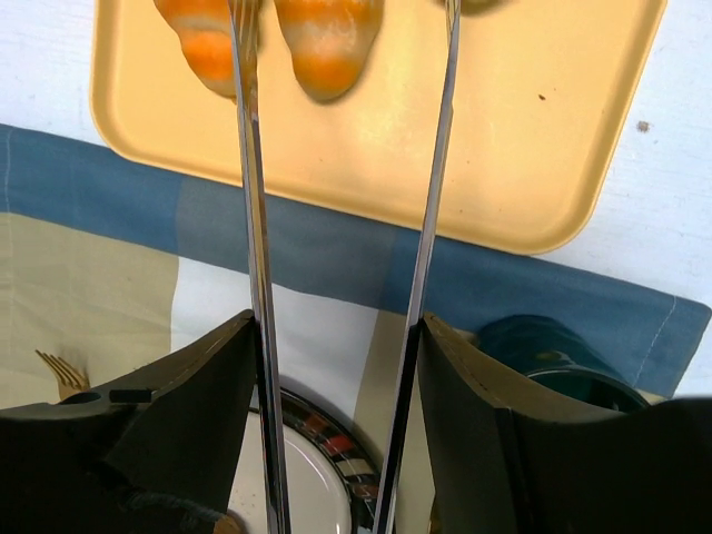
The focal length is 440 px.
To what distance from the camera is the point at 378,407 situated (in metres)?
0.29

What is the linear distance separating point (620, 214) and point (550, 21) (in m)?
0.11

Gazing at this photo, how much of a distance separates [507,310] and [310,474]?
17.6 centimetres

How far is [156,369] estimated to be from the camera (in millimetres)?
93

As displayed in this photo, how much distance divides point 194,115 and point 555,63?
8.41 inches

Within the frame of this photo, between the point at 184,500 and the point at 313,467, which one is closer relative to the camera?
the point at 184,500

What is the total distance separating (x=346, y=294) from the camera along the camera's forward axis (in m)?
0.28

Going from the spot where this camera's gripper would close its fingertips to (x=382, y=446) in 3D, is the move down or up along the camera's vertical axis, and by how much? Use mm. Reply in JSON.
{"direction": "down", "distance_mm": 100}

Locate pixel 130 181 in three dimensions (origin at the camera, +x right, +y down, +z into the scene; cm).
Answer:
(-14.7, -6.0, 28.2)

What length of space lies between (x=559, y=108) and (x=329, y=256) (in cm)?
15.6

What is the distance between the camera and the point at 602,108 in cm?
23.6

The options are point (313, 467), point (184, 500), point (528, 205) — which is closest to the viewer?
point (184, 500)

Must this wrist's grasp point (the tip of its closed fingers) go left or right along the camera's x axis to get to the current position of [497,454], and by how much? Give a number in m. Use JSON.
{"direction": "right", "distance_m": 0.028}

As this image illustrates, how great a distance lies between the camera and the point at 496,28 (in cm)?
23.6

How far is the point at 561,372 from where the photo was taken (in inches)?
7.41

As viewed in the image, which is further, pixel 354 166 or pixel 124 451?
pixel 354 166

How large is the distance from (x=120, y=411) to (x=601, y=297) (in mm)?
258

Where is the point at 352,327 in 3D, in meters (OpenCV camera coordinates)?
(-0.003, 0.035, 0.281)

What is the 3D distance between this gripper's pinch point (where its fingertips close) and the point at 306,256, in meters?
0.13

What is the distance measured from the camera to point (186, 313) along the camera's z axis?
0.30 meters

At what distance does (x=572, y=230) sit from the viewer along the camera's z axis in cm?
24.5

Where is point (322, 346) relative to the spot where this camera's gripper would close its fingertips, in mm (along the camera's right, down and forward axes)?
(-16, 31, 138)

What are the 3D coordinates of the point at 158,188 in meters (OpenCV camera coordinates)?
(-0.128, -0.055, 0.280)

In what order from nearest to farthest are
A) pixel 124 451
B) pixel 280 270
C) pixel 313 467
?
1. pixel 124 451
2. pixel 280 270
3. pixel 313 467

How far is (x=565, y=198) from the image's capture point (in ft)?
0.81

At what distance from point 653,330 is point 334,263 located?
0.19 meters

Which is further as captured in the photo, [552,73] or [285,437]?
[285,437]
